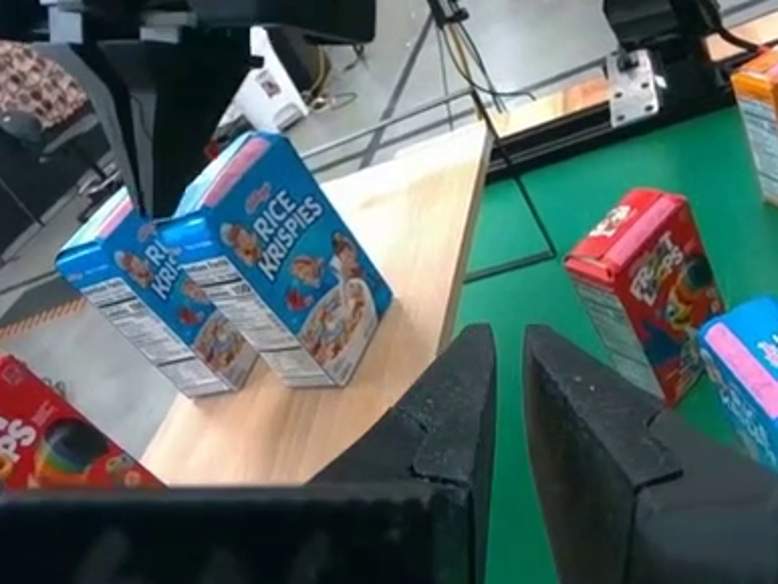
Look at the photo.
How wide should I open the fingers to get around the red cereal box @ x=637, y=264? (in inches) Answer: 3 in
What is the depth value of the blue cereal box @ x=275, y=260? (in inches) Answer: 13 in
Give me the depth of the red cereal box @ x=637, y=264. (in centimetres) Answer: 37 cm
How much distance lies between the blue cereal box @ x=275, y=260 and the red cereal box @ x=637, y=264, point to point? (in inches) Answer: 8 in
